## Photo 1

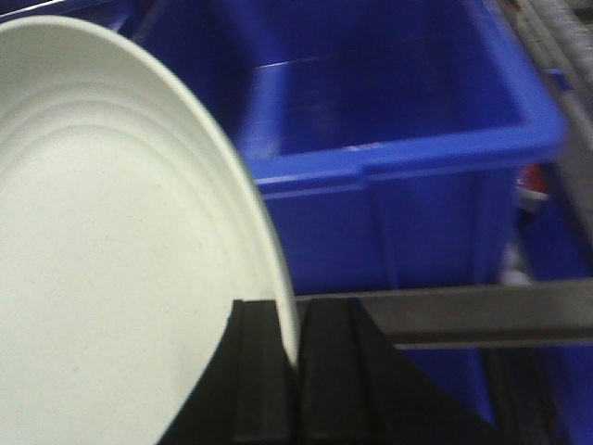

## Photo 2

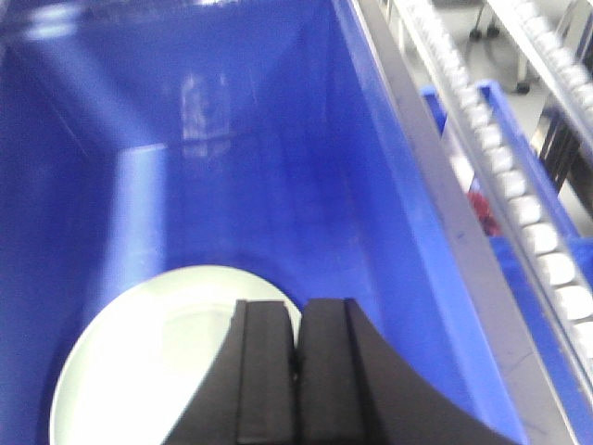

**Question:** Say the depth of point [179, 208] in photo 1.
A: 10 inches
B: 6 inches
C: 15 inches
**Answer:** B

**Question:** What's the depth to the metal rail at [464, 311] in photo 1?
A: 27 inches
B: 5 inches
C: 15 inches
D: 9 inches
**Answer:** C

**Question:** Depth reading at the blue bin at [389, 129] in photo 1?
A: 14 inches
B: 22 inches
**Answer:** B

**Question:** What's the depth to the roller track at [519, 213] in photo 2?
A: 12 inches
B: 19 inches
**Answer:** B

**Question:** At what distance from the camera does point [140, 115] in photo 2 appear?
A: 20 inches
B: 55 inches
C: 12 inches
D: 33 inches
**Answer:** A

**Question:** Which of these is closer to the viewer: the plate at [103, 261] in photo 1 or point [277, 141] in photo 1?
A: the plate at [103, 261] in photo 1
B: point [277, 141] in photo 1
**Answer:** A

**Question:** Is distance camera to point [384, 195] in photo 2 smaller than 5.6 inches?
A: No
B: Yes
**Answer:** A

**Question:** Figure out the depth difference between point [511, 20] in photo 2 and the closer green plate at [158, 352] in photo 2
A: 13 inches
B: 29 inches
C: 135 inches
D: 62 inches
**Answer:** A

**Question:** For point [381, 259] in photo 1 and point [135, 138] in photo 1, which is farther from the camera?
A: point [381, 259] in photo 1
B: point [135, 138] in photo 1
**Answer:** A

